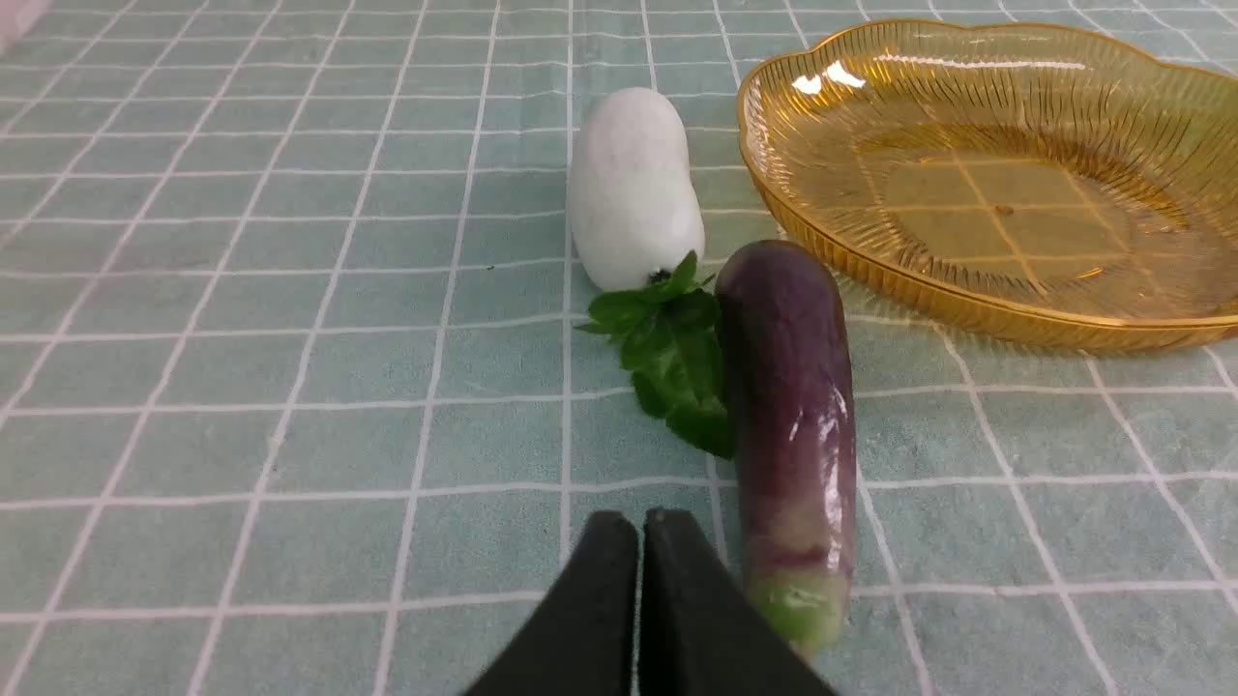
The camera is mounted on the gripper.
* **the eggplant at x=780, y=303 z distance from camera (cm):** 26.8
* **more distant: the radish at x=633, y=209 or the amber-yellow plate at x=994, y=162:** amber-yellow plate
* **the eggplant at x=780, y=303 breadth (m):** 0.033
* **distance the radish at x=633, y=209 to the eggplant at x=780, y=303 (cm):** 6.3
